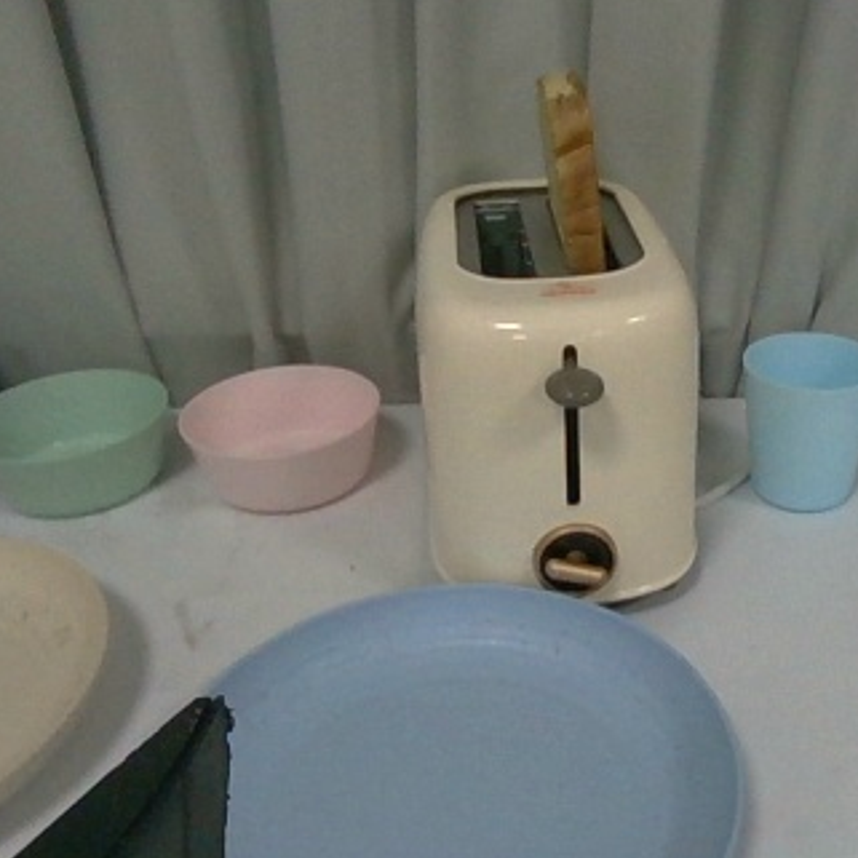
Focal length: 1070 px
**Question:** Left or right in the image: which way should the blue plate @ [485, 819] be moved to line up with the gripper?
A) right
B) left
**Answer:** A) right

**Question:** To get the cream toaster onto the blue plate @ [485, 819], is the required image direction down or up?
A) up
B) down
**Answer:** B) down

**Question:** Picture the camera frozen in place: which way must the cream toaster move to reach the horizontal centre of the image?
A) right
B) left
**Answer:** B) left

